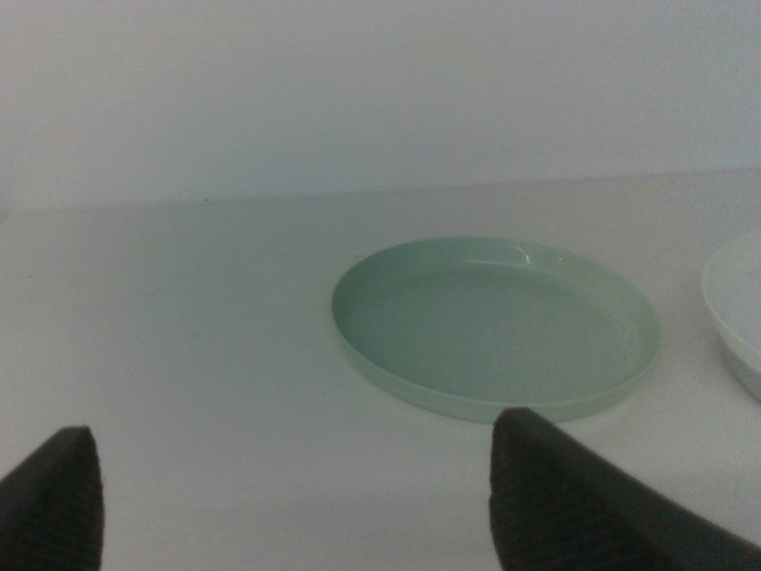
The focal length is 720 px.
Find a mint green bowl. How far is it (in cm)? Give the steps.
Position in the image: (490, 324)
Opposite edges: (340, 329), (658, 329)
Apparent size = 658 - 340 = 318 px
Physical size ≈ 17.8 cm
Depth = focal length · physical size / apparent size = 720 · 17.8 / 318 = 40.3 cm
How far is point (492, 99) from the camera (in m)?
0.59
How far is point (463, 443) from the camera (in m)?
0.35
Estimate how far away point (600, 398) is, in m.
0.35
